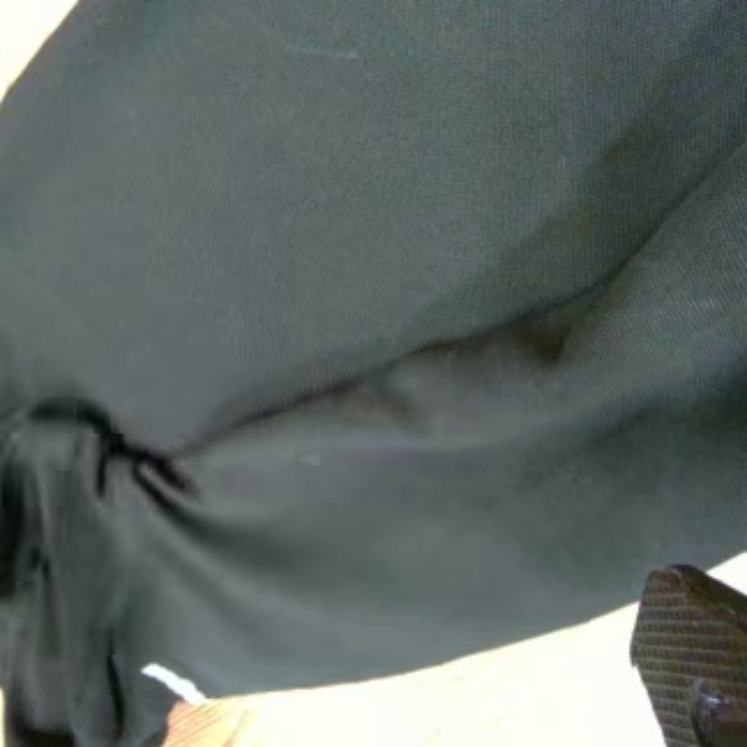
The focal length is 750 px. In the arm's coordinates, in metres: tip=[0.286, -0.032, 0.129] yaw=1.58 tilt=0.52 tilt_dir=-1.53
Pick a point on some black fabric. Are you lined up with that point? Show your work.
Black fabric: at (457, 275)
Spot straight below the gripper: (546, 269)
Error right in the picture ~ -0.025 m
Error up in the picture ~ -0.007 m
Picture right, in the arm's axes = (cos(yaw), sin(yaw)) = (cos(1.58), sin(1.58)) = (-0.009, 1.000)
Picture up, in the arm's axes = (-sin(yaw), cos(yaw)) = (-1.000, -0.009)
Move = error right * picture right + error up * picture up = -0.025 * (-0.009, 1.000) + (-0.007) * (-1.000, -0.009) = (0.007, -0.025) m
New position = tip + move = (0.286, -0.032) + (0.007, -0.025) = (0.293, -0.057) m
Distance to move = sqrt(0.007**2 + (-0.025)**2) = 0.026 m
Lined up (within 0.02 m)? 0.026 >= 0.02, so no
